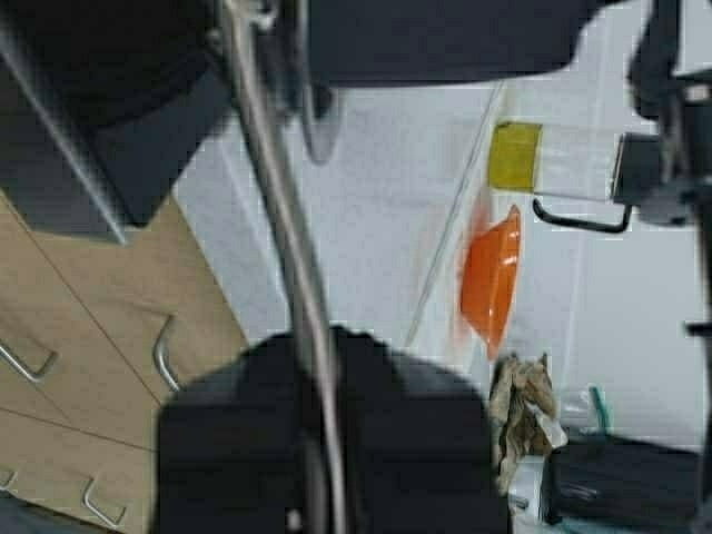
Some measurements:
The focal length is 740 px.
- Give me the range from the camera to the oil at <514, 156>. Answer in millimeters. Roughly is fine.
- ~925 millimeters
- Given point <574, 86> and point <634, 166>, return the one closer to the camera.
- Point <634, 166>
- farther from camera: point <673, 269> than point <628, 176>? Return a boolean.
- True
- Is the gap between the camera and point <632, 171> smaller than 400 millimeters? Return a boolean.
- False
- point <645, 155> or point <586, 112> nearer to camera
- Point <645, 155>
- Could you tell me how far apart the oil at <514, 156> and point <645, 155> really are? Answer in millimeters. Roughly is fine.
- ~153 millimeters
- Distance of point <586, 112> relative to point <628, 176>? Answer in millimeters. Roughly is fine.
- ~198 millimeters
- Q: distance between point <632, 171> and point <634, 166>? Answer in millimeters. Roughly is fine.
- ~7 millimeters
